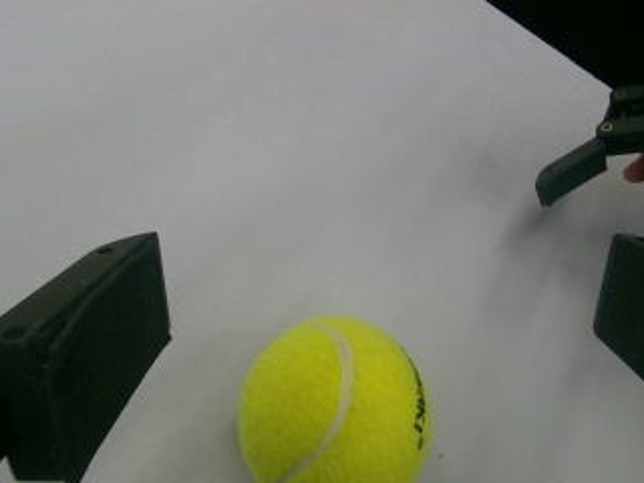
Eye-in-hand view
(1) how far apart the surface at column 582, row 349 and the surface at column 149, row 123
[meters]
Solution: Roughly 0.265 meters in a straight line.
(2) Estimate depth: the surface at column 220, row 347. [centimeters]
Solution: The camera is 18.6 centimeters from the surface at column 220, row 347.
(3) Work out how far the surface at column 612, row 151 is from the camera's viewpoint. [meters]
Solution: About 0.226 meters from the camera.
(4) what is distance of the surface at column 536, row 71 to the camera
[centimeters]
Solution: It's roughly 35.0 centimeters from the lens.
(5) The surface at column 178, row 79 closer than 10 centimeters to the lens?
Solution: No.
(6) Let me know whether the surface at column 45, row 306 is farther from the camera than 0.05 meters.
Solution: Yes.
